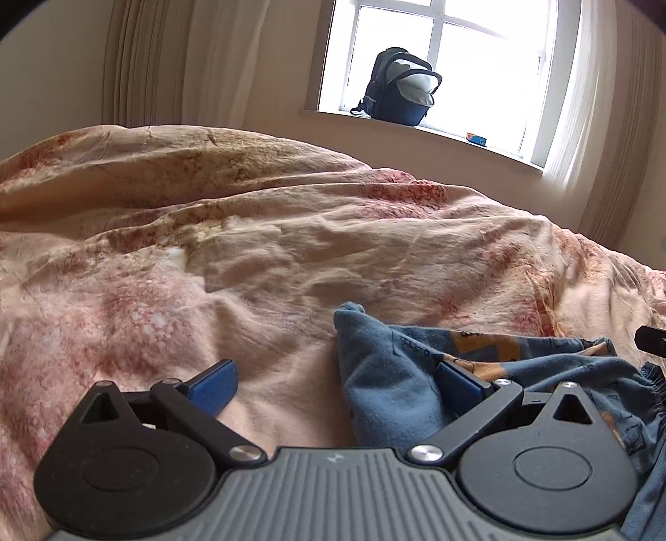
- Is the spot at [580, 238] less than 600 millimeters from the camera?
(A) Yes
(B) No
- A
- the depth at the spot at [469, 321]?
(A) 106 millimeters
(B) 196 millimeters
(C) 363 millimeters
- B
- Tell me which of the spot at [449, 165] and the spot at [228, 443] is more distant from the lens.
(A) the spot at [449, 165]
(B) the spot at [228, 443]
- A
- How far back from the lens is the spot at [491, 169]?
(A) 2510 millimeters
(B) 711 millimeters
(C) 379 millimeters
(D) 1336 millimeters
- D
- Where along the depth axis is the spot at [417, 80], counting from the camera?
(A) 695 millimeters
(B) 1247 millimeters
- B
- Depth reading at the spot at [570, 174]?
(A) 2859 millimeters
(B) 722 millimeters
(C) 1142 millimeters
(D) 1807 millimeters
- C
